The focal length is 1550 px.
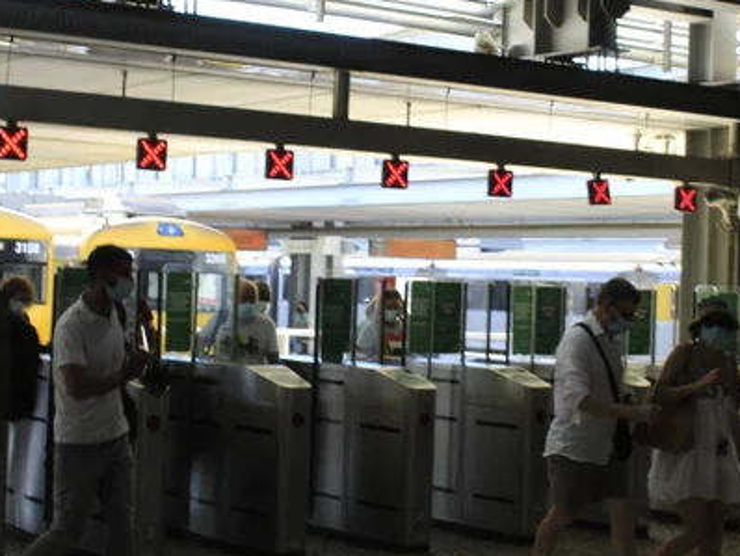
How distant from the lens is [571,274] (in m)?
25.3

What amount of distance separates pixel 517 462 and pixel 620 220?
16.6m

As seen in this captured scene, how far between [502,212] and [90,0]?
57.8 feet

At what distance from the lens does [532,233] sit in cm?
2921

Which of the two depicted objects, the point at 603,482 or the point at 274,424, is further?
the point at 274,424

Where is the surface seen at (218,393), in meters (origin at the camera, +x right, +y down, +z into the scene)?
(-0.89, 0.68, 9.16)

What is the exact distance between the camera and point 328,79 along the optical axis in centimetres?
1227

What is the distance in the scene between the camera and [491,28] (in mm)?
11928

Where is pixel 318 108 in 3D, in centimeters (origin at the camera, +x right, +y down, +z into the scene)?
(-46, -151, 1386)

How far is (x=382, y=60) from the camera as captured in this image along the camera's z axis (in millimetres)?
9886

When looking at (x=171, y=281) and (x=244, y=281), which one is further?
(x=244, y=281)

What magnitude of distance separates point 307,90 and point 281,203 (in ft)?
42.3

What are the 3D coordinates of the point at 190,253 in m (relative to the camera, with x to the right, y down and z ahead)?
(-2.43, -0.33, 20.92)

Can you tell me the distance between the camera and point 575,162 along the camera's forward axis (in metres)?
11.6

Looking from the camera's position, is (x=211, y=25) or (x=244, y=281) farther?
(x=244, y=281)

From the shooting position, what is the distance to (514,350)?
34.7 feet

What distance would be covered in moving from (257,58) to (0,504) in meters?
3.90

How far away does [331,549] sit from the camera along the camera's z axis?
9.29 m

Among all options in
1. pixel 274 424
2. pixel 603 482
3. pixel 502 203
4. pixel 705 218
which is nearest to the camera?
pixel 603 482

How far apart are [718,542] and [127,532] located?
2779 millimetres

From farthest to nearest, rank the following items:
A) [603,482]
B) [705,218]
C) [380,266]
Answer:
[380,266]
[705,218]
[603,482]

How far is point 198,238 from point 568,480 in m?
14.4

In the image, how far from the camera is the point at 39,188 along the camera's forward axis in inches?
1452
